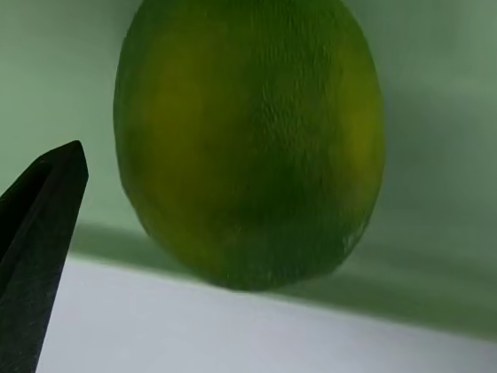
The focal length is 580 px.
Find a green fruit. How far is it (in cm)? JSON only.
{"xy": [247, 85], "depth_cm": 11.2}
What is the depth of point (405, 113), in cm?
16.7
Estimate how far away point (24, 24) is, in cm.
17.3
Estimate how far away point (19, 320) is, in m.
0.087
